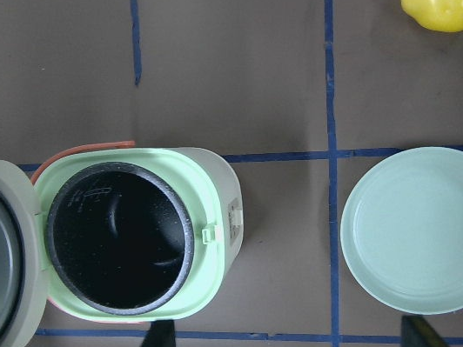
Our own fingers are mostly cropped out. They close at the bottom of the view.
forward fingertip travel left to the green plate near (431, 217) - 323 mm
